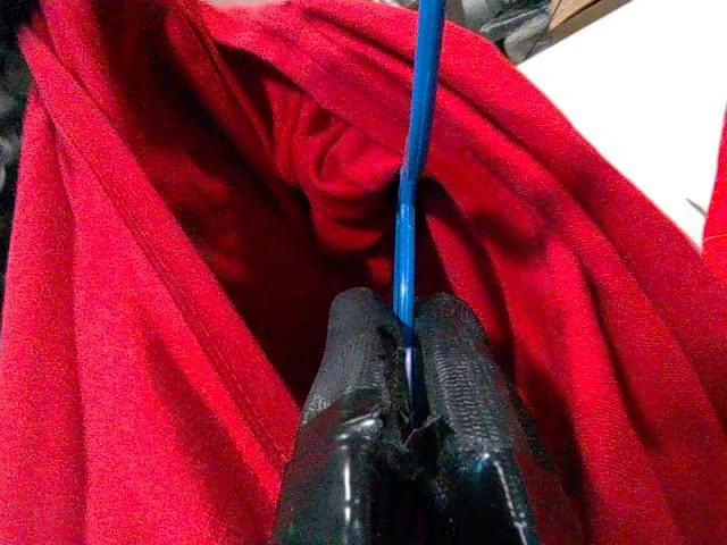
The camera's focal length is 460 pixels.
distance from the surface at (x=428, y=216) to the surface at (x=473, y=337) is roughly 2.1 inches
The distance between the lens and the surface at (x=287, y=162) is 5.8 inches.
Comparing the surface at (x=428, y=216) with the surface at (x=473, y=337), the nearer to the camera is the surface at (x=473, y=337).
